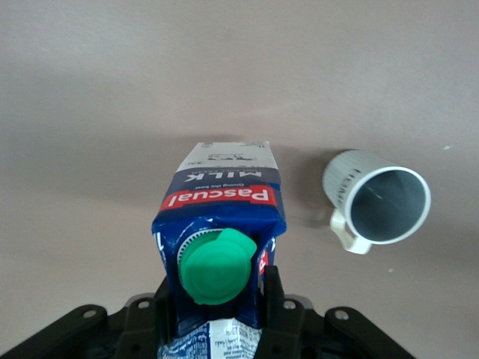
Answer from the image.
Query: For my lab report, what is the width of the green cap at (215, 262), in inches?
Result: Best guess: 1.3 in.
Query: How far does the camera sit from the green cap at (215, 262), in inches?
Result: The camera is 4.7 in from the green cap at (215, 262).
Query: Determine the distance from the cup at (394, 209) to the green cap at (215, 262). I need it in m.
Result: Roughly 0.265 m.
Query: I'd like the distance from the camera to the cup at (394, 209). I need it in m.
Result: Estimated at 0.316 m.
